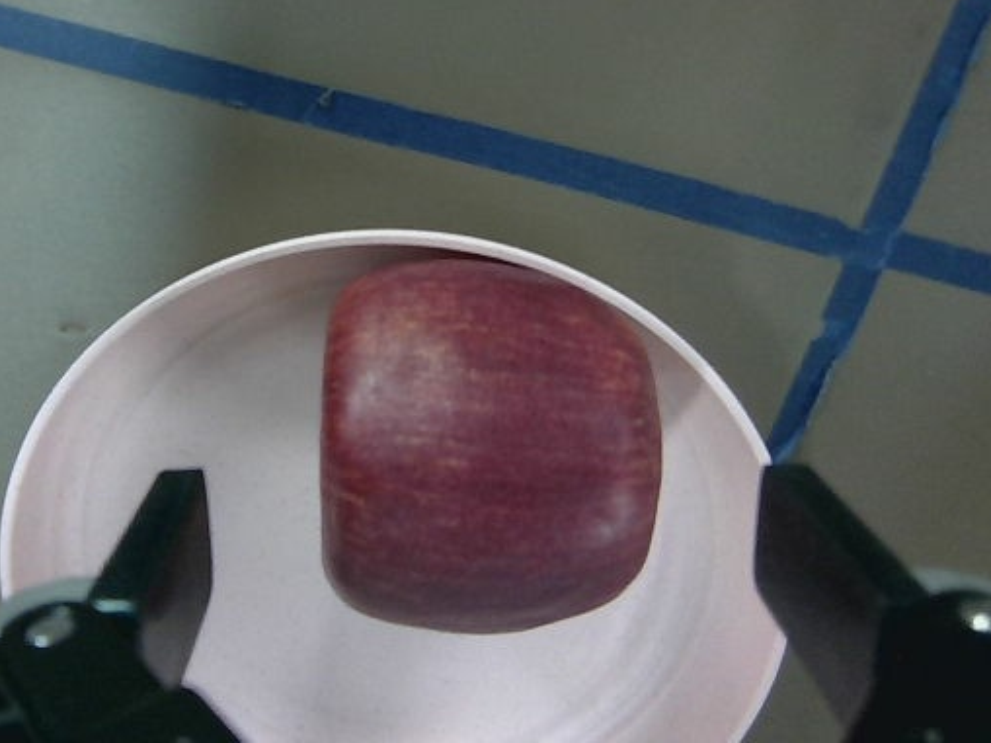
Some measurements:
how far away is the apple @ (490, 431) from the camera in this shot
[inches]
approximately 6.3 inches
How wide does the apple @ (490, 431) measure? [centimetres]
approximately 6.2 centimetres
